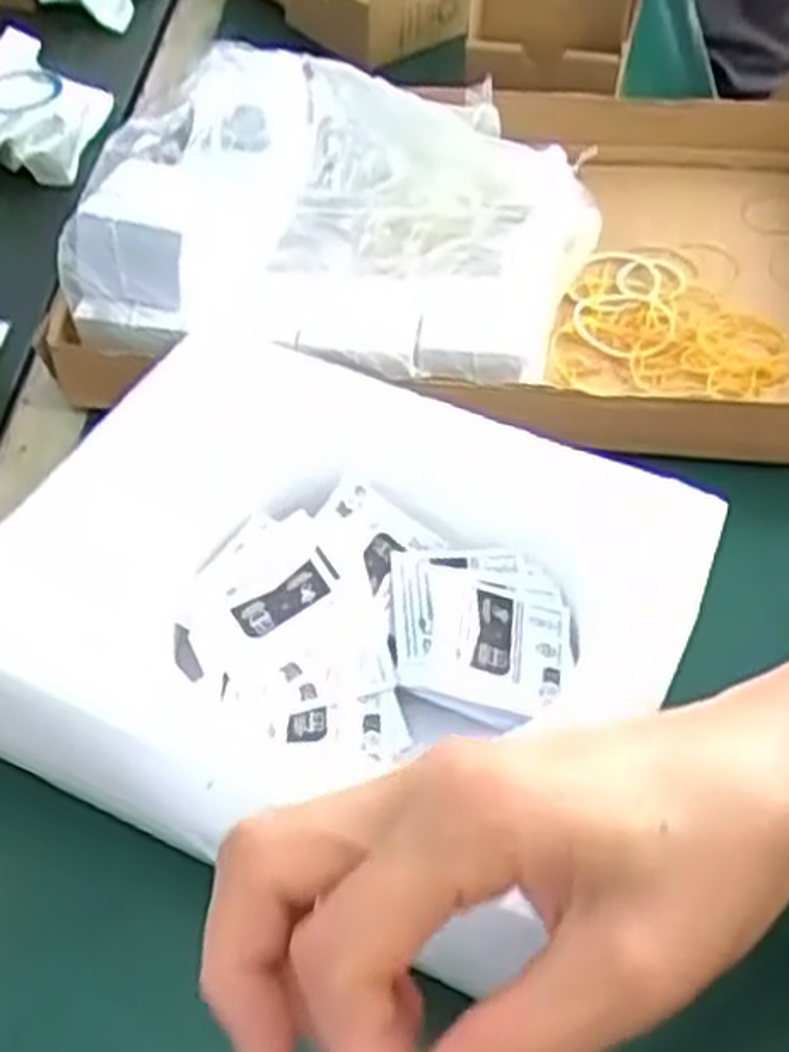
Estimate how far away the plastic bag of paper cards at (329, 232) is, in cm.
58.1
